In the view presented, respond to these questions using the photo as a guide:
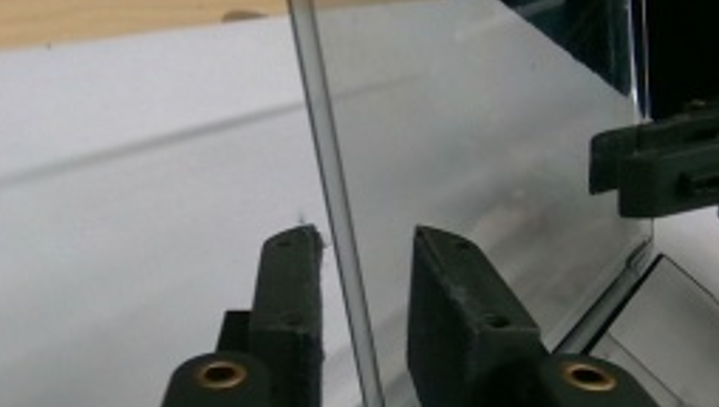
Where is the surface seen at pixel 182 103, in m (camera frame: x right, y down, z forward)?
(-0.077, -0.043, 0.264)

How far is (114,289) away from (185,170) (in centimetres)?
6.5

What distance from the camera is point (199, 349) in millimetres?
183

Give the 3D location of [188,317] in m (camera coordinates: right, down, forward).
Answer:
(-0.055, 0.036, 0.190)

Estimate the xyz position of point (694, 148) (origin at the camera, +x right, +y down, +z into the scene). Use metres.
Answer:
(0.117, -0.019, 0.225)

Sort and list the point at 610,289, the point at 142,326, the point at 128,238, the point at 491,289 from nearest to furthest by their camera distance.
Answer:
the point at 491,289, the point at 142,326, the point at 128,238, the point at 610,289

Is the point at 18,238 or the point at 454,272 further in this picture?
the point at 18,238

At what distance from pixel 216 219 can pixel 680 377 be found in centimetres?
21.6

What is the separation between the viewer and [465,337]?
0.248 ft

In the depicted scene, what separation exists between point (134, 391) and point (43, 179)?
0.085 metres

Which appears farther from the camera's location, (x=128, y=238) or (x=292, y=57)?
(x=292, y=57)

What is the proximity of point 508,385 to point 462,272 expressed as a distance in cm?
1.9

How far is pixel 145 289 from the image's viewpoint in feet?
0.624

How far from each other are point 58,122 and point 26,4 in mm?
119

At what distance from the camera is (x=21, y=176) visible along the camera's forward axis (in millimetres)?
200

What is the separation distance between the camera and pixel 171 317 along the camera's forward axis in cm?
18.7

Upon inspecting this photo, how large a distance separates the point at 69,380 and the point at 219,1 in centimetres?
28.9

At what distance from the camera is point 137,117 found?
246 millimetres

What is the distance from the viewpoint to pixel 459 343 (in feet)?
0.254

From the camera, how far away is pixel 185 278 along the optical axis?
0.657 ft

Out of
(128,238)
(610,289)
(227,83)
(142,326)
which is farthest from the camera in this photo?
(227,83)

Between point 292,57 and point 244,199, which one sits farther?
point 292,57

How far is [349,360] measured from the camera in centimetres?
20.5
